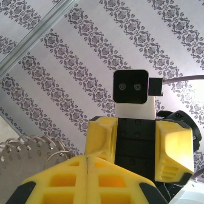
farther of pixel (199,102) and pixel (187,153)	pixel (199,102)
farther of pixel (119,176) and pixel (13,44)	pixel (13,44)
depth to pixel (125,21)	654 mm
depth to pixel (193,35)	665 mm
